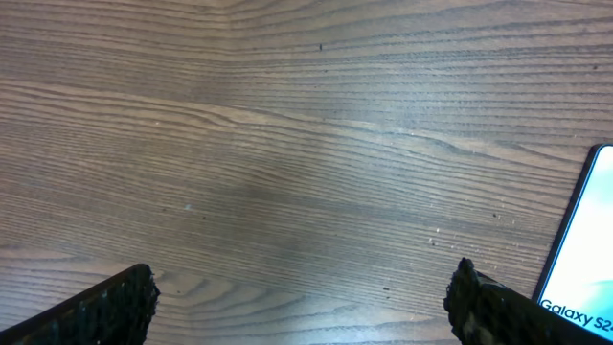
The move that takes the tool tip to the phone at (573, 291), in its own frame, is 227 millimeters to the right, 134 millimeters down and 121 millimeters forward.
